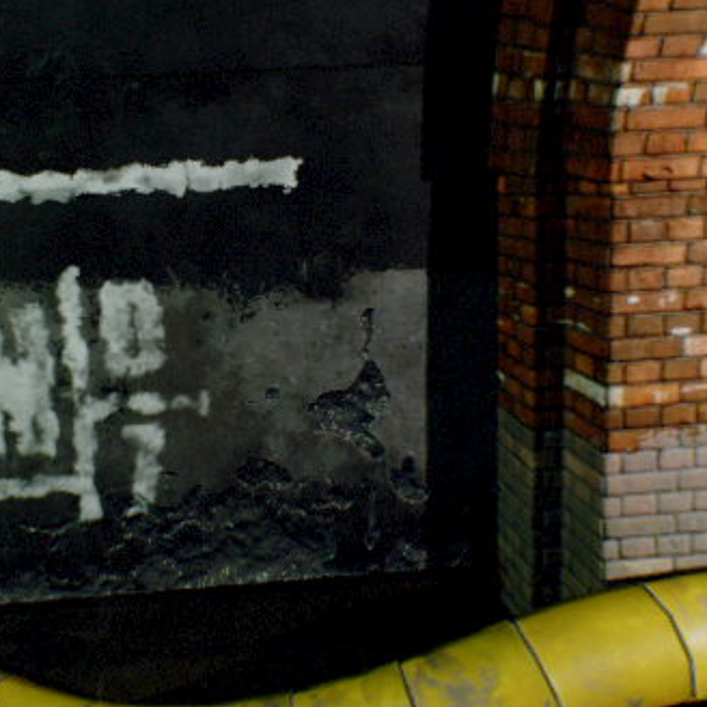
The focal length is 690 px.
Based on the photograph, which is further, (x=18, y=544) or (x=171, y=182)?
(x=18, y=544)

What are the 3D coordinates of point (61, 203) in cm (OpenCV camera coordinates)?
(-133, -68, 291)

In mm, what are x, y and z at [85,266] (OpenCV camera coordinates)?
(-1253, -407, 3025)

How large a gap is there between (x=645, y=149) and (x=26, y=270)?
2618 mm

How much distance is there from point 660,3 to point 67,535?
338cm

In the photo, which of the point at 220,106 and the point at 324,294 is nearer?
the point at 220,106

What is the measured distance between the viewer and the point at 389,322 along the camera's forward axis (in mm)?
3450

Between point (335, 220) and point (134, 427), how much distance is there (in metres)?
1.40

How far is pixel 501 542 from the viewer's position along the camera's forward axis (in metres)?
3.76

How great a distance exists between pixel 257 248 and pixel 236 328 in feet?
1.31

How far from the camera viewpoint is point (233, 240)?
10.3 ft

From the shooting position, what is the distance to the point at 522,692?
2.79m

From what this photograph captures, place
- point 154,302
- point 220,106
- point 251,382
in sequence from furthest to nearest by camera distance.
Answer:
1. point 251,382
2. point 154,302
3. point 220,106

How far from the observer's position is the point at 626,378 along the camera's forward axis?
9.87 ft

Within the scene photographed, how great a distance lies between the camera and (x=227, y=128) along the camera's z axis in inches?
117

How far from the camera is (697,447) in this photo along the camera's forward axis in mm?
3156

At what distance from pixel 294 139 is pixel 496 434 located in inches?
69.5

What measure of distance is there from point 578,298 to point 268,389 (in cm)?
144

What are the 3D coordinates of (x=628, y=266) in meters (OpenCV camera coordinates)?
(1.03, -0.36, 2.89)

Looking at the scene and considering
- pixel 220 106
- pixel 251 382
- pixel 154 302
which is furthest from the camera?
pixel 251 382

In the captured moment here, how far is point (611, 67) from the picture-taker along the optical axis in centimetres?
263

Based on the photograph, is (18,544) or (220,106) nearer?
(220,106)

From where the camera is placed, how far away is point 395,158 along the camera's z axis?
321cm
